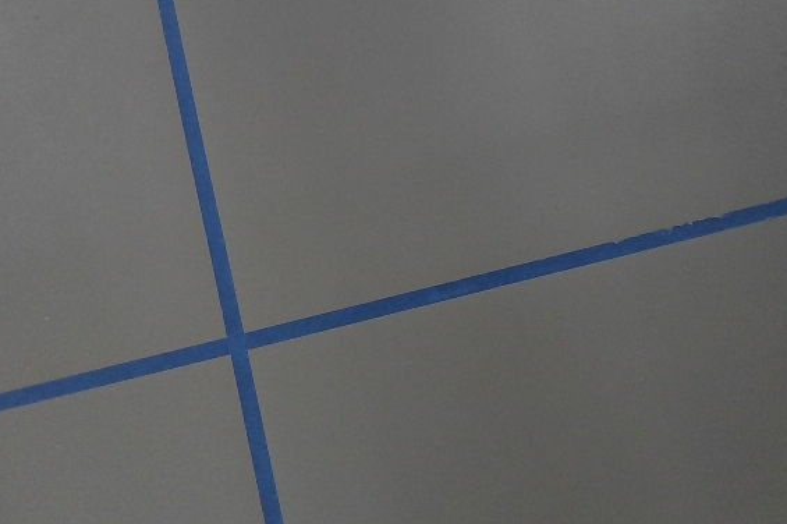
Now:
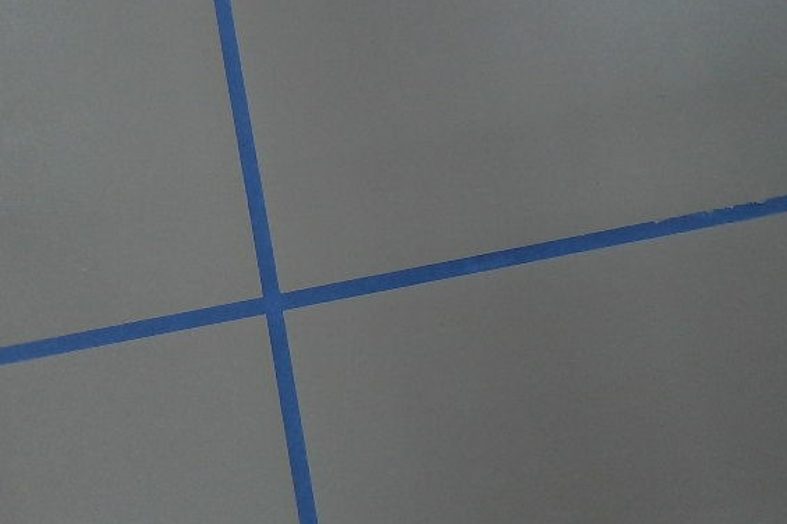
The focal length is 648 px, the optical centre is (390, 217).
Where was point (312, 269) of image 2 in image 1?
[275, 307]
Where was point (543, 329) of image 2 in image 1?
[509, 355]
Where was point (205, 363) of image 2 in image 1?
[171, 407]
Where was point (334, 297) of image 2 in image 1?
[298, 334]
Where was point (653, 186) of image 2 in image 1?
[612, 206]
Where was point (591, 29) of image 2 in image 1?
[543, 53]
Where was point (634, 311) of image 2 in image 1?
[598, 333]
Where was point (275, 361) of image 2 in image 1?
[241, 402]
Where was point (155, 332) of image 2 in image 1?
[120, 378]
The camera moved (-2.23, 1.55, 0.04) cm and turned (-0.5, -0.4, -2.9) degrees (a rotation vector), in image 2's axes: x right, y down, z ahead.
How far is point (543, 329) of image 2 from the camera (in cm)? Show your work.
In image 1: (509, 355)
Lens distortion: small
Corrected for the turn = (509, 355) rotated by (0.5, 0.4, 2.9) degrees = (506, 355)
Parallax in x = 506 - 543 = -37 px
Pixels from centre = 506 - 390 = 116 px
Depth = (focal length * move right - pixels from centre * move ahead) / parallax = (648 * (-2.23) - 116 * 0.04) / (-37) = (-1445.04 - 4.64) / (-37) = -1449.68 / (-37) = 39.2 cm
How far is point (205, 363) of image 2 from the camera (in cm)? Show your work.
In image 1: (171, 407)
Lens distortion: small
Corrected for the turn = (171, 407) rotated by (0.5, 0.4, 2.9) degrees = (167, 389)
Parallax in x = 167 - 205 = -38 px
Pixels from centre = 167 - 390 = -223 px
Depth = (focal length * move right - pixels from centre * move ahead) / parallax = (648 * (-2.23) - (-223) * 0.04) / (-38) = (-1445.04 - (-8.92)) / (-38) = -1436.12 / (-38) = 37.8 cm
